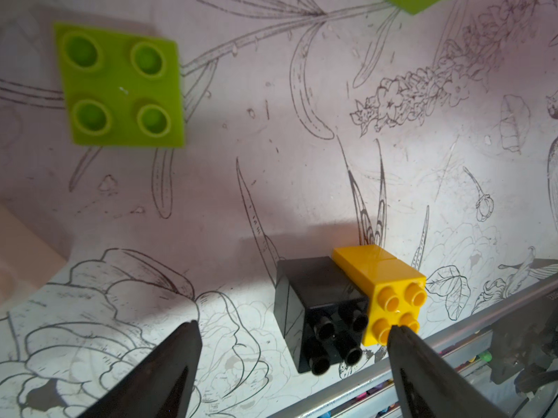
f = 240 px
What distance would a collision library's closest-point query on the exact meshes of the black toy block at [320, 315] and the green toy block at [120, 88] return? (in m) 0.069
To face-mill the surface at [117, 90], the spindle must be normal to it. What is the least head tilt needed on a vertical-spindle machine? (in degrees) 1
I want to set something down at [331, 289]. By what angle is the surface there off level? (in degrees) 90
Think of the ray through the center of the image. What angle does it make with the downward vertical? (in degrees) 23
